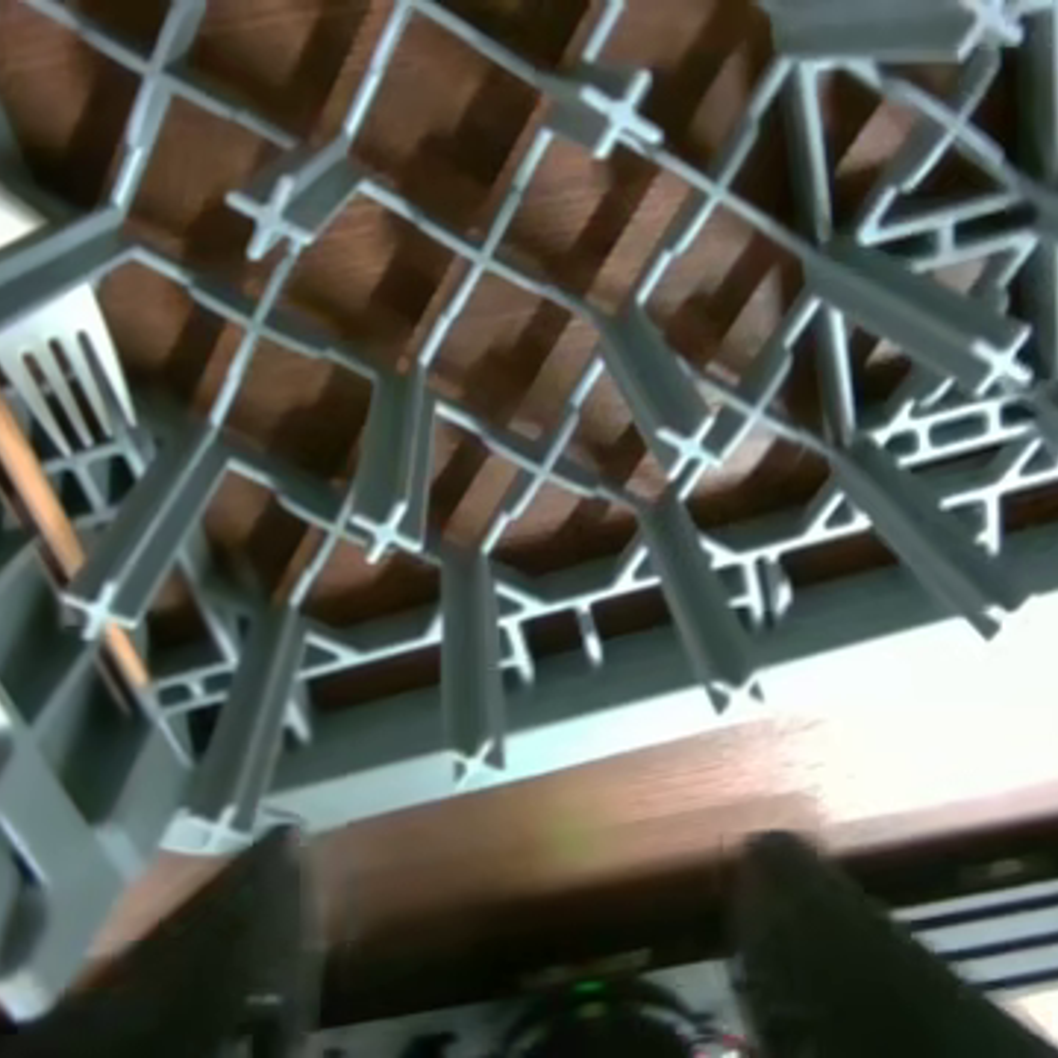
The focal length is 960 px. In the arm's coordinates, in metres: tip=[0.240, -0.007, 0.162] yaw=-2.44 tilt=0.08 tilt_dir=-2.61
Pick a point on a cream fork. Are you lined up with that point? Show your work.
Cream fork: pixel (54, 351)
Spot straight below the gripper: (478, 381)
Error right in the picture ≈ -0.096 m
Error up in the picture ≈ 0.015 m
Picture right, in the arm's axes = (cos(yaw), sin(yaw)) = (cos(-2.44), sin(-2.44)) = (-0.764, -0.645)
Picture up, in the arm's axes = (-sin(yaw), cos(yaw)) = (0.645, -0.764)
Move = error right × picture right + error up × picture up = -0.096 × (-0.764, -0.645) + 0.015 × (0.645, -0.764) = (0.083, 0.050) m
New position = tip + move = (0.240, -0.007) + (0.083, 0.050) = (0.323, 0.043) m
Length of the move = √(0.083² + 0.050²) = 0.097 m
Lined up (within 0.02 m)? 0.097 ≥ 0.02, so no
